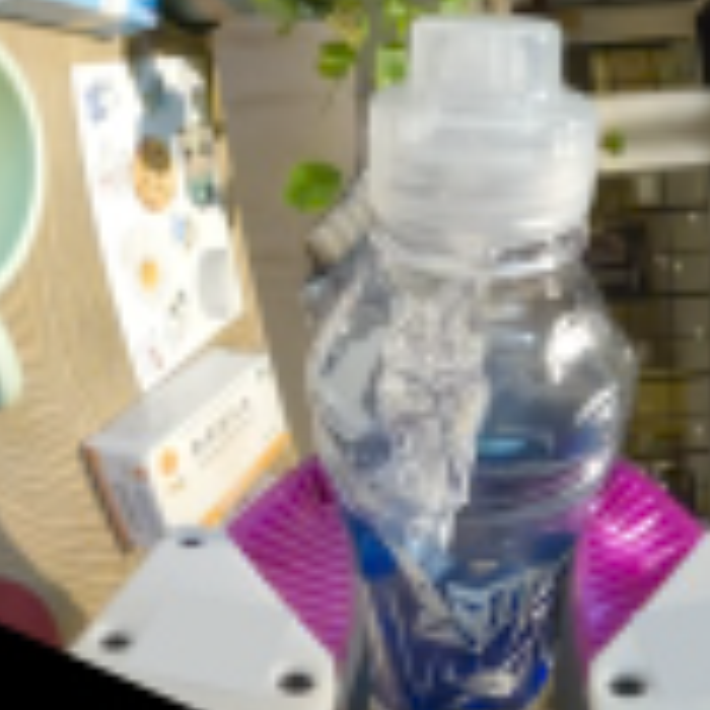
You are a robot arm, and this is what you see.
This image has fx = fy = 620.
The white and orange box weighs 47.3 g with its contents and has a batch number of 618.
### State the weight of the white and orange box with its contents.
47.3 g

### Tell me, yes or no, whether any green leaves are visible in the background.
Yes, near the top.

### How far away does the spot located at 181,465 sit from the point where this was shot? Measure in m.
0.362

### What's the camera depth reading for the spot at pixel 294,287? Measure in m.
1.102

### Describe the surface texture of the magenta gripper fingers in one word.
Ribbed

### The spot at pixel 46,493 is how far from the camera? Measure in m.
0.317

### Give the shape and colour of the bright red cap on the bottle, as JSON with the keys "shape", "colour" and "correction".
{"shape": "stepped cylinder", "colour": "translucent white", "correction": "the cap is not red"}

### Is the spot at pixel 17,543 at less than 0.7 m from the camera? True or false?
True

